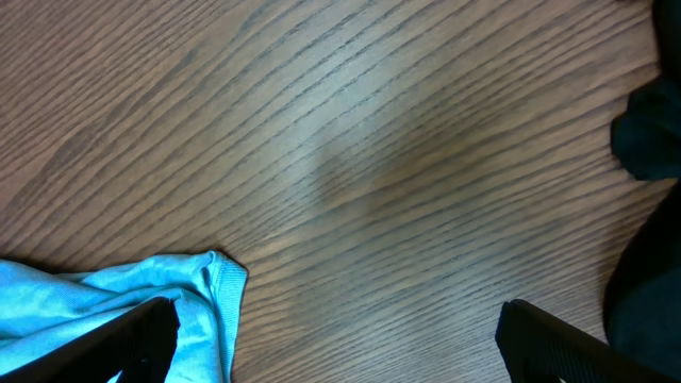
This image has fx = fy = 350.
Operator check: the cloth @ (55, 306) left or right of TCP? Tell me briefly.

My answer: left.

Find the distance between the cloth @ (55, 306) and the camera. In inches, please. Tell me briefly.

Maybe 8.8 inches.

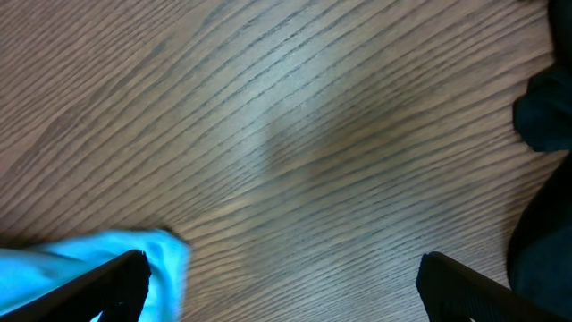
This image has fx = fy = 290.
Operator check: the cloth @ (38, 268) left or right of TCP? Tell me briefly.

My answer: left.

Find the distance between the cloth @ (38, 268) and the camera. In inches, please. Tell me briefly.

Maybe 9.2 inches.

